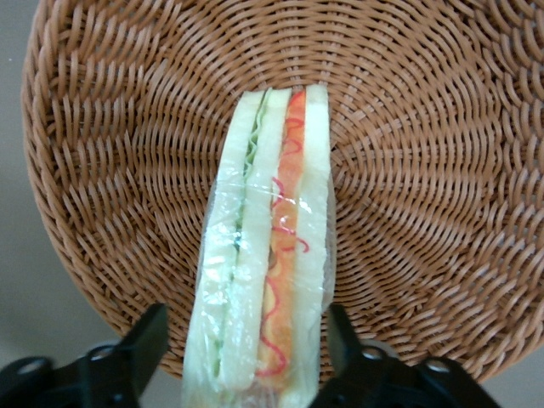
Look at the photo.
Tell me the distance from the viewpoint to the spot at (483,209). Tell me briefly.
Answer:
Roughly 19.3 cm from the viewpoint.
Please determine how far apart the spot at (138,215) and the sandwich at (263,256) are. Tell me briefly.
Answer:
Estimated: 12.1 cm.
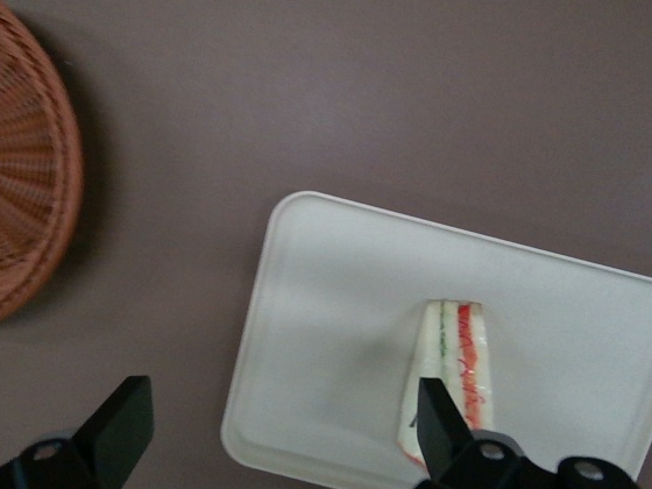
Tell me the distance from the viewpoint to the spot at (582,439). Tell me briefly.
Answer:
Roughly 40.6 cm from the viewpoint.
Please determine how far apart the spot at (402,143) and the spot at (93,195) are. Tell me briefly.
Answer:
Estimated: 27.1 cm.
